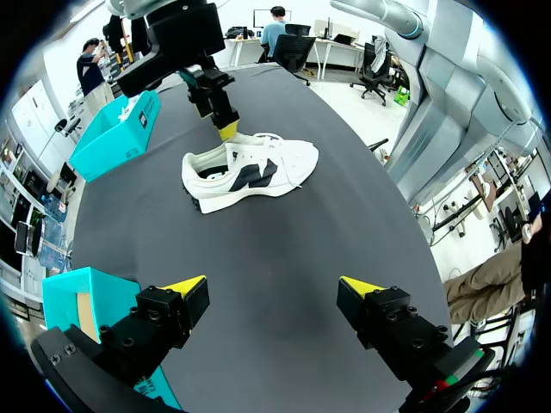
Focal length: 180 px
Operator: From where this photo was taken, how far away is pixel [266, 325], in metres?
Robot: Roughly 0.261 m.
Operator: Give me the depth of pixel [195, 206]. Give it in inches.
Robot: I'd say 14.2 in.
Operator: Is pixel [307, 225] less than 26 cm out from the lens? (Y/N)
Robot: N
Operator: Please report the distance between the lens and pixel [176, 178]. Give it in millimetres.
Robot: Roughly 398 mm from the viewpoint.
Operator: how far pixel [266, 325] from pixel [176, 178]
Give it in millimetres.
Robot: Best guess: 381 mm.
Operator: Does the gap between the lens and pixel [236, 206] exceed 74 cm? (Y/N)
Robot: N
